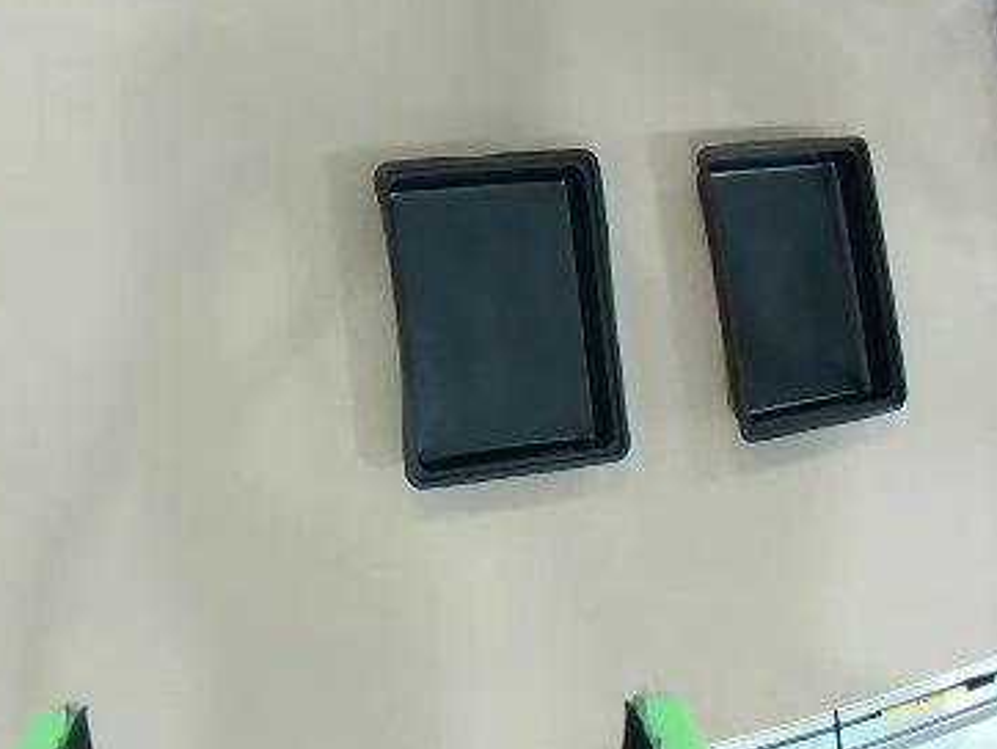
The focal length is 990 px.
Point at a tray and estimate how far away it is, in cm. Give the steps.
Position in the image: (497, 238)
Edge pixels: (486, 159), (518, 471)
Size in the image = √((518 - 486)² + (471 - 159)²) = 314 px
Actual size ≈ 18.7 cm
Depth = focal length × actual size / size in the image = 990 × 18.7 / 314 = 59.0 cm
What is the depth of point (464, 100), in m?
0.59
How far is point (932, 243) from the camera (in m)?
0.65
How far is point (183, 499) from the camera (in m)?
0.58
